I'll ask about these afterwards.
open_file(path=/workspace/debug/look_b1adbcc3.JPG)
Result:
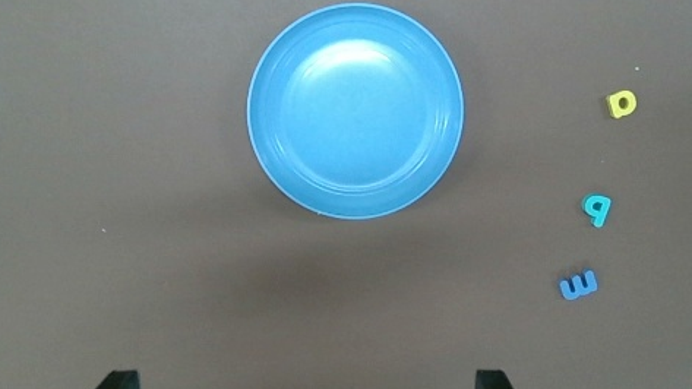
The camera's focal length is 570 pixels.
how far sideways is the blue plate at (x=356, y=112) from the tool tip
0.02 m to the right.
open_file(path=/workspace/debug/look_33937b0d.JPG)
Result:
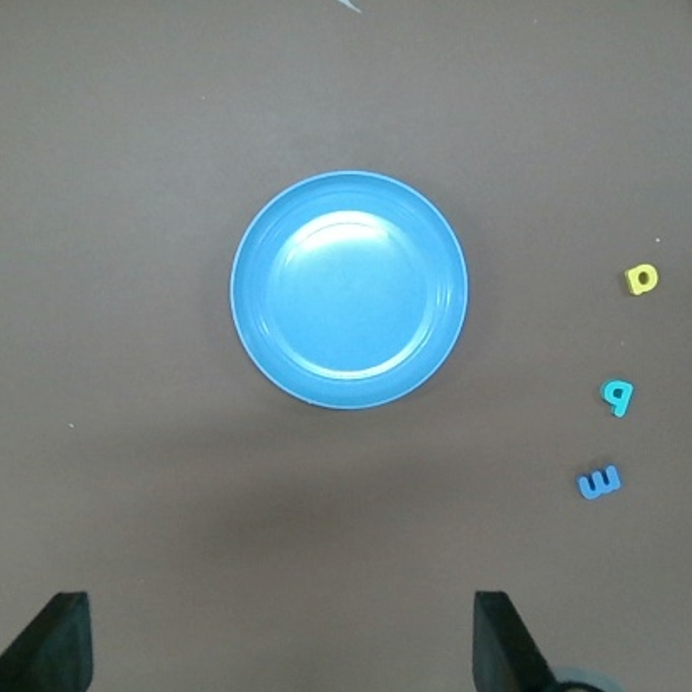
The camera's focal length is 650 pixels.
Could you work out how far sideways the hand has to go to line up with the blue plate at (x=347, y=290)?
0.03 m to the right.
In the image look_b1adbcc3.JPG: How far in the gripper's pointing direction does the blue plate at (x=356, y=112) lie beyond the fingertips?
0.38 m.
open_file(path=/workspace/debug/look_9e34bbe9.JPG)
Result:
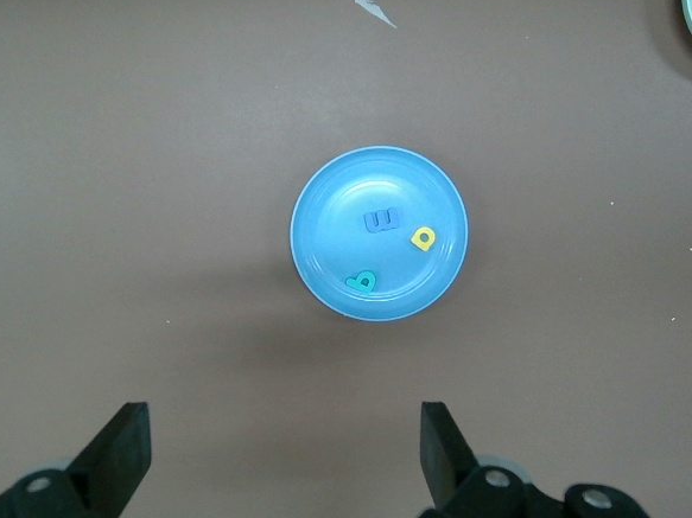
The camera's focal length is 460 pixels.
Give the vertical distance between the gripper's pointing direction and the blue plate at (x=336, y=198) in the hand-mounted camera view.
0.08 m up.
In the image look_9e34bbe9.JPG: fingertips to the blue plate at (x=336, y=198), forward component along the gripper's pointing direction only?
0.37 m.
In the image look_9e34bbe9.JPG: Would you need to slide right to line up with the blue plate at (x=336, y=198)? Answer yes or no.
Yes.
